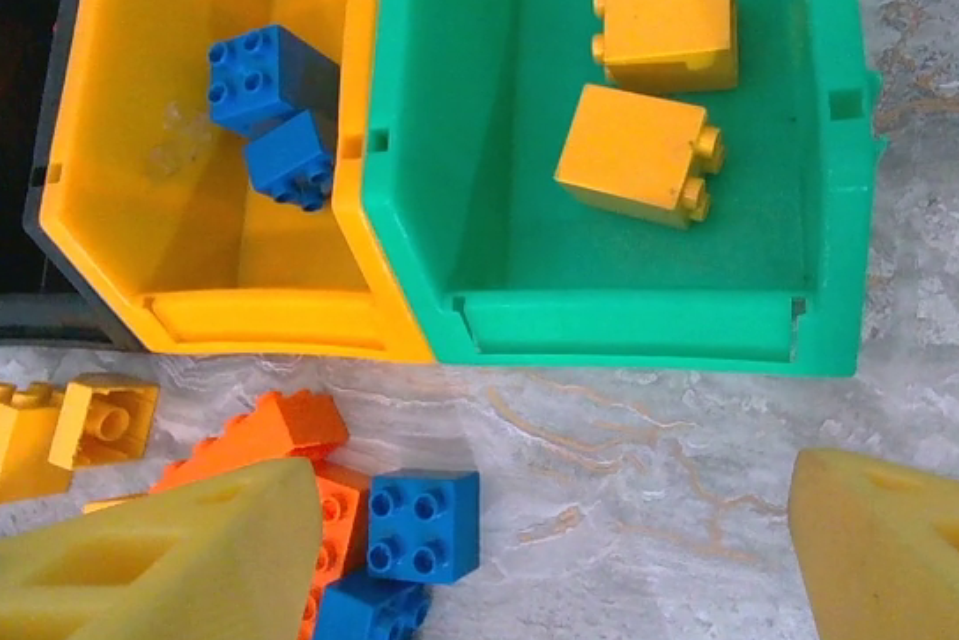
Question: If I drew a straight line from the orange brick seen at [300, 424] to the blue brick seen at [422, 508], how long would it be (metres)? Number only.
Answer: 0.053

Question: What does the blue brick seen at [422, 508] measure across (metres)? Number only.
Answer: 0.036

